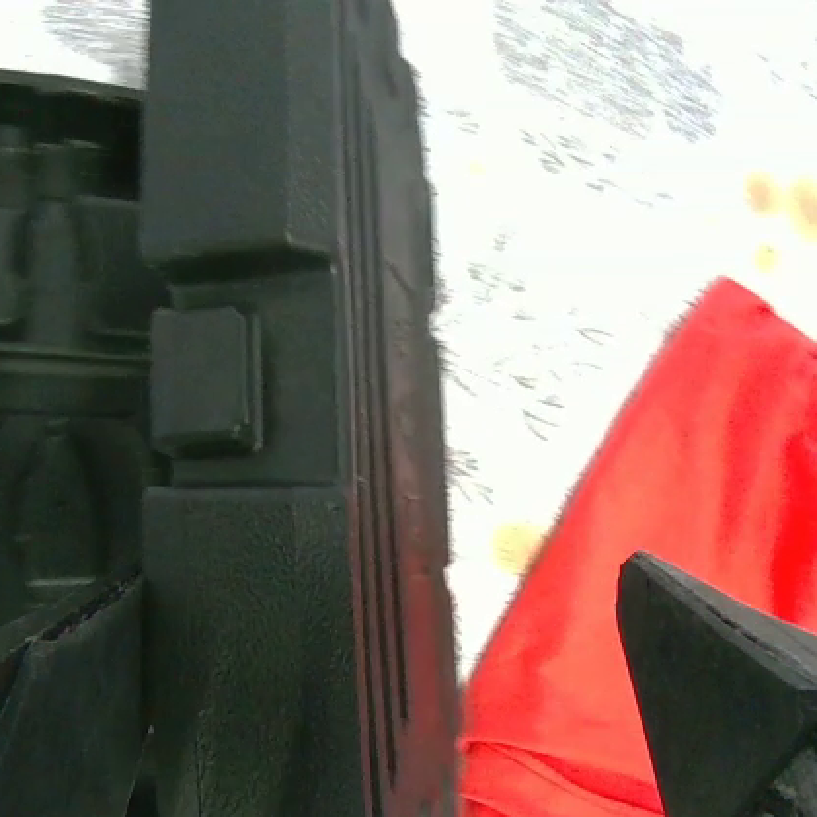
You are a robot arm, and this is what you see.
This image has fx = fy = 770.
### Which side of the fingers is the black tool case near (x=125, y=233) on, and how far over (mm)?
93 millimeters left.

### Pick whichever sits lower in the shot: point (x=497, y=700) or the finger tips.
Point (x=497, y=700).

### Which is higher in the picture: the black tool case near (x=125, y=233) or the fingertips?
The black tool case near (x=125, y=233).

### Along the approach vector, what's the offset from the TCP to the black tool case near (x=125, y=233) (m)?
Approximately 0.147 meters.

